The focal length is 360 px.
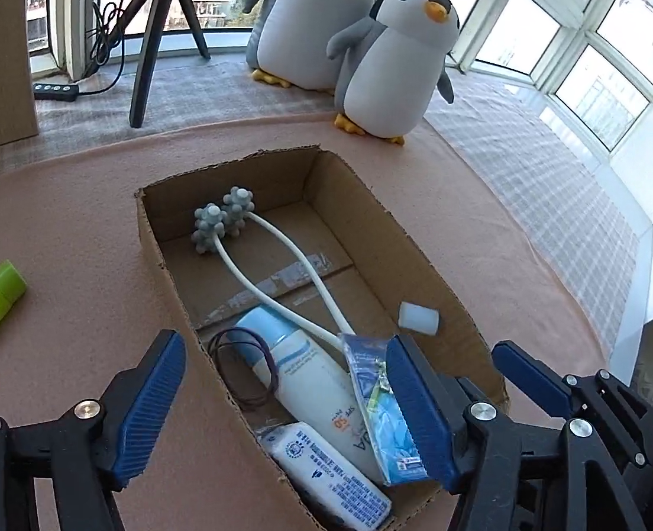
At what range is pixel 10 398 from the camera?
16.6 centimetres

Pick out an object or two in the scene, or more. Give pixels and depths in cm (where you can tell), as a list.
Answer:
- purple hair ties (240, 369)
- cardboard box (166, 262)
- white bottle (313, 380): 22.6 cm

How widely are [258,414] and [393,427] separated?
91 millimetres

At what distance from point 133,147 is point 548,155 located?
894 millimetres

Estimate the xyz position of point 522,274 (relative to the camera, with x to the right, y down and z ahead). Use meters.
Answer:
(0.263, 0.016, 0.437)

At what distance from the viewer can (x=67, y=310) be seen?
21.8 centimetres

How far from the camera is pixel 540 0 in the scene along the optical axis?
76.6cm

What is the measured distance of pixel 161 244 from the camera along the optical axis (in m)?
0.275

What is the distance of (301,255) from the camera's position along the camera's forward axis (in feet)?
0.927

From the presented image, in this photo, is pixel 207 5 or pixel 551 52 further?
pixel 551 52

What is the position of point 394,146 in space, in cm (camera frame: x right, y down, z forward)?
(9.7, -16.3, 48.4)

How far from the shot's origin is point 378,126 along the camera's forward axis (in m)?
0.453

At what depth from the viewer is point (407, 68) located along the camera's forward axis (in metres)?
0.386

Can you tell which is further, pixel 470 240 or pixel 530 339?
pixel 470 240

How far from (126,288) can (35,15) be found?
1.460ft

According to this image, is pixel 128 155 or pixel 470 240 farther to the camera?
pixel 470 240

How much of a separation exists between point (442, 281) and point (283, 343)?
131 mm

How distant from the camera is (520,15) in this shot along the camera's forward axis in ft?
2.808
